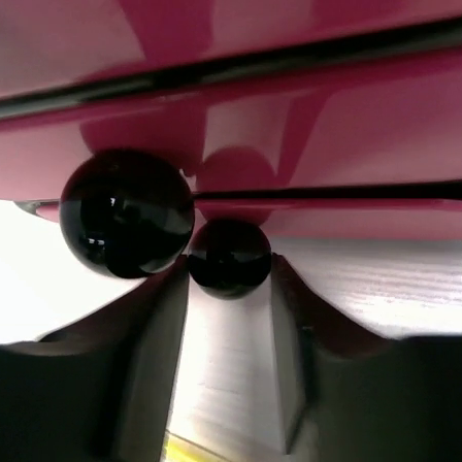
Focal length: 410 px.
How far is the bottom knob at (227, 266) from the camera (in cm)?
14.3
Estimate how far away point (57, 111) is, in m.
0.082
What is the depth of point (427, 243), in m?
0.155
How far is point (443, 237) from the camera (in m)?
0.133
